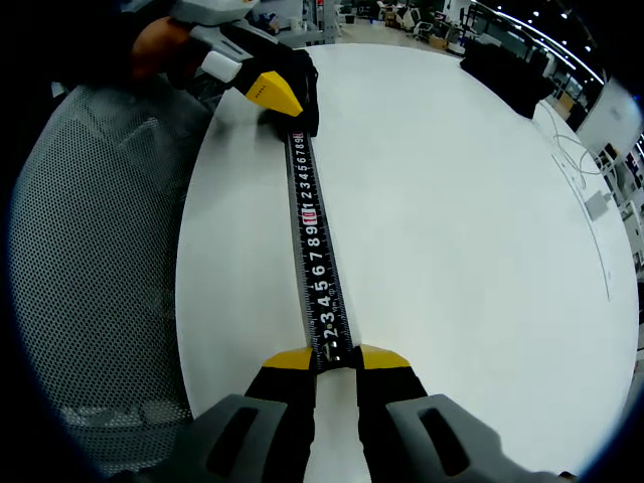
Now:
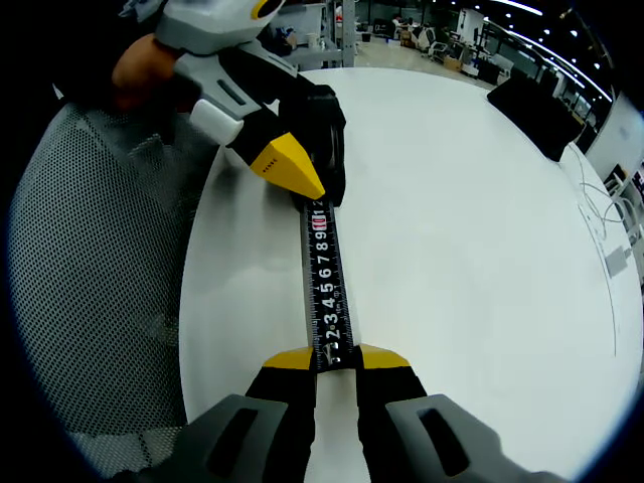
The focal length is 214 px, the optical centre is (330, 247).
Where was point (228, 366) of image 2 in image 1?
[222, 267]
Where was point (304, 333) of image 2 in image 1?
[290, 227]
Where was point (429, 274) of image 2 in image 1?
[396, 181]
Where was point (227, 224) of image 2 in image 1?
[226, 160]
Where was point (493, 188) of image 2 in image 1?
[458, 129]
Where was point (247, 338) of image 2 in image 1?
[240, 239]
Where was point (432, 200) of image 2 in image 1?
[398, 133]
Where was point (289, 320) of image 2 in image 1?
[277, 218]
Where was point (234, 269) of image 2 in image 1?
[232, 189]
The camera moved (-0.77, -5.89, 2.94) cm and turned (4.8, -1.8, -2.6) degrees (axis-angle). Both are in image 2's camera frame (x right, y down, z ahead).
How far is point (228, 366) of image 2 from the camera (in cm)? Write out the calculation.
Match in image 1: (222, 267)
Lens distortion: too large to triangulate
Depth by eye ~ 12.0 cm
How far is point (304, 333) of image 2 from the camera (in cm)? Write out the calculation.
Match in image 1: (290, 227)
Lens distortion: small
Without the rotation = (290, 227) rotated by (-4.8, 1.8, 2.6) degrees = (298, 243)
Disparity in y = 243 - 333 = -90 px
Pixels from centre = 243 - 247 = -4 px
Depth = (focal length * move down - pixels from centre * move ahead) / disparity = (214 * (-5.89) - (-4) * 2.94) / (-90) = (-1260.46 - (-11.76)) / (-90) = -1248.7 / (-90) = 13.9 cm
